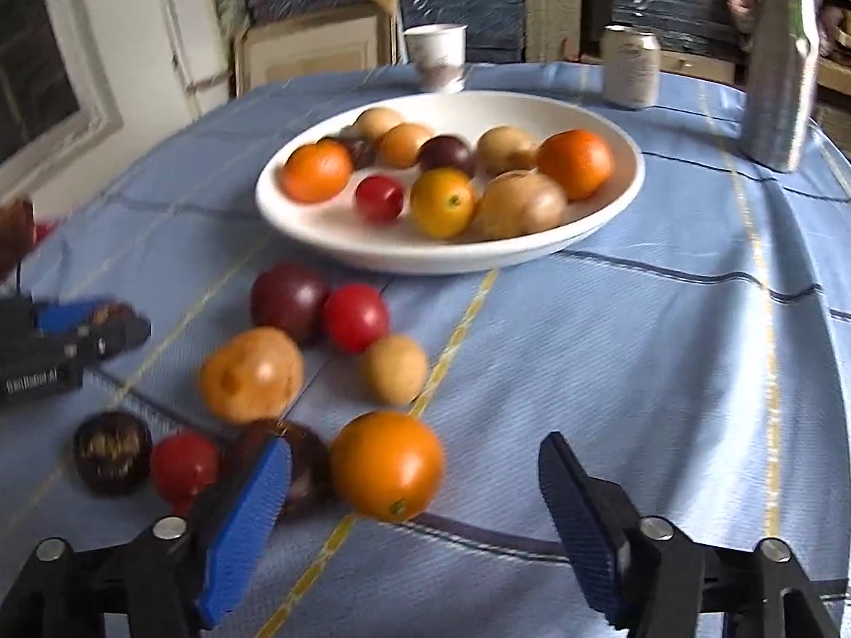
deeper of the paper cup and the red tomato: The paper cup.
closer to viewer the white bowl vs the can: The white bowl.
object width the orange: 0.04 m.
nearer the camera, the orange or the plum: The orange.
